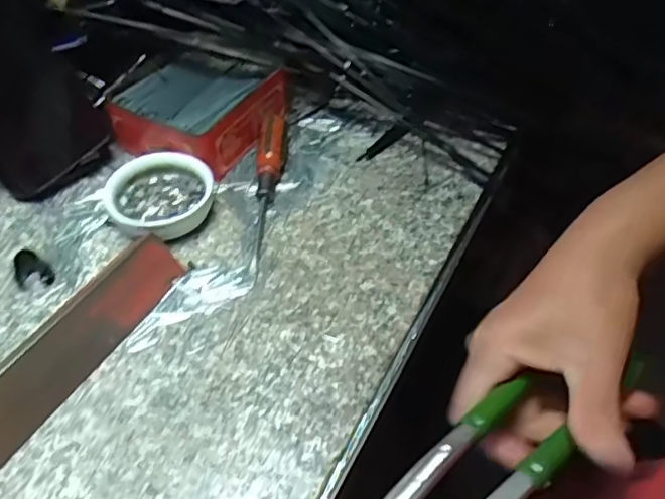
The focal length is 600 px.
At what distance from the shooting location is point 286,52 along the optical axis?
486 millimetres

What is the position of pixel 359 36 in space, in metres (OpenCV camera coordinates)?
(0.022, -0.174, 0.486)

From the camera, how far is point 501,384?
11.20 inches

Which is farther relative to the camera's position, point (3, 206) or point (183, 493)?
point (3, 206)

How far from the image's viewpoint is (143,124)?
44.2cm

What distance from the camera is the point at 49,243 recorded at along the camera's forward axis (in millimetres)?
418

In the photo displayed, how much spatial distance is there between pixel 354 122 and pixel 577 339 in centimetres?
30.5

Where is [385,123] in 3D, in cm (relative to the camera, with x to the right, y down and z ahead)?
(4.6, -10.9, 51.3)

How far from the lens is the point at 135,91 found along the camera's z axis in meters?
0.476

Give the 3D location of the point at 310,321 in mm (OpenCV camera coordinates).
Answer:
(-14, 46, 378)

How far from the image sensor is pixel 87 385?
0.345 meters

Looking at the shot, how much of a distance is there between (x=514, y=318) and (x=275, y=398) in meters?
0.142

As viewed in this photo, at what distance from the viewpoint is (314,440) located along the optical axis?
1.063ft

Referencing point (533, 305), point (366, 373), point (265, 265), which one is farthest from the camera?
point (265, 265)

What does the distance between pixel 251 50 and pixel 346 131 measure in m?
0.102

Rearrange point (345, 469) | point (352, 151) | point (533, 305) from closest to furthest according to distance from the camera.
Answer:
point (533, 305)
point (345, 469)
point (352, 151)

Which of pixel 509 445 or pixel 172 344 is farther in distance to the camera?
pixel 172 344

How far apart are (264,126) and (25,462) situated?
11.33 inches

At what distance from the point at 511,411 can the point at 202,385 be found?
6.77 inches

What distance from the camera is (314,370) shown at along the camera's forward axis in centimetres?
35.3

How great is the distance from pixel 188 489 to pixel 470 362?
15.7cm

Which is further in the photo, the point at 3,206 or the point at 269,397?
the point at 3,206

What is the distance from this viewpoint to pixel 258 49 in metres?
0.485
